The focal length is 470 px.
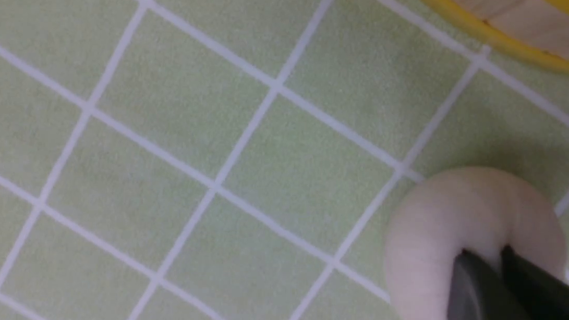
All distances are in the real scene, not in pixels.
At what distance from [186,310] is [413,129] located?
10.2 cm

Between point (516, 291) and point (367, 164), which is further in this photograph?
point (367, 164)

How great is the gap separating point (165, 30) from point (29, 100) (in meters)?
0.055

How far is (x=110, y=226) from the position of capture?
17.1cm

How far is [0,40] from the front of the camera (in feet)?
0.553

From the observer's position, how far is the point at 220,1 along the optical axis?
0.155m

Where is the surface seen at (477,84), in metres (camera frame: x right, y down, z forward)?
(0.059, -0.023, 0.145)

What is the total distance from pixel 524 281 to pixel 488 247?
0.058 ft

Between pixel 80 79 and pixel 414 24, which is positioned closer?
pixel 414 24

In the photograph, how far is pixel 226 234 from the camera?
16.5 cm

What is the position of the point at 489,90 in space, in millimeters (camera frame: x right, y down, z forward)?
(63, -21, 145)

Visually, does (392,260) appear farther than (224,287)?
No

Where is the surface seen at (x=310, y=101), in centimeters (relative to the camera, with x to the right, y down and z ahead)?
(0.9, -1.9, 15.4)

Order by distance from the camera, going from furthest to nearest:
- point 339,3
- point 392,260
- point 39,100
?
point 39,100 → point 339,3 → point 392,260

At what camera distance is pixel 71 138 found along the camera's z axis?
16.9cm

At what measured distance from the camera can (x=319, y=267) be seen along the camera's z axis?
6.33 inches

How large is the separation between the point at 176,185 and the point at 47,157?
0.048 meters

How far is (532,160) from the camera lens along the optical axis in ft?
0.477

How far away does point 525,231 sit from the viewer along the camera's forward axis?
0.116 meters

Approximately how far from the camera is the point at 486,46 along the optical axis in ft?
0.468

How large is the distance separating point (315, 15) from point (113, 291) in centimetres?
12.0

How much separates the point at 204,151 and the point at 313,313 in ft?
0.222

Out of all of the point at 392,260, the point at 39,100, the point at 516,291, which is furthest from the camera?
the point at 39,100
